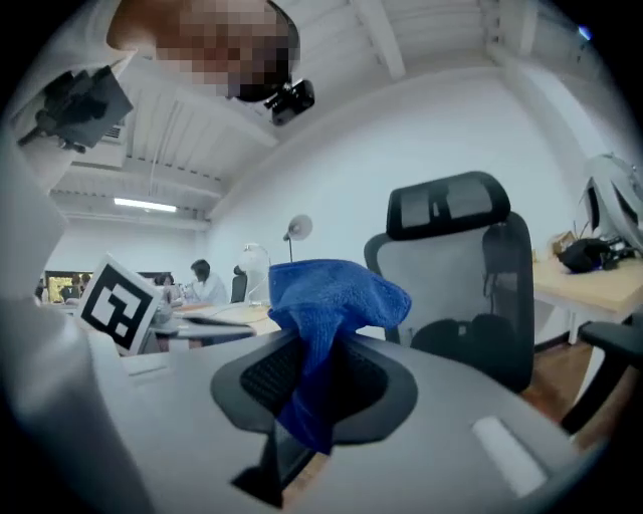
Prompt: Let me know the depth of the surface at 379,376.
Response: around 54 mm

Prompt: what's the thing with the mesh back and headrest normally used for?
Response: it's normally used for sitting on, like at a desk.

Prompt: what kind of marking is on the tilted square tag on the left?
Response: a blocky black and white pattern

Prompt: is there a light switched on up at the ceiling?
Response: yes, a long white light is on at the ceiling on the left.

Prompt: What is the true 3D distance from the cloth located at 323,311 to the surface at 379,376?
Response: around 49 mm

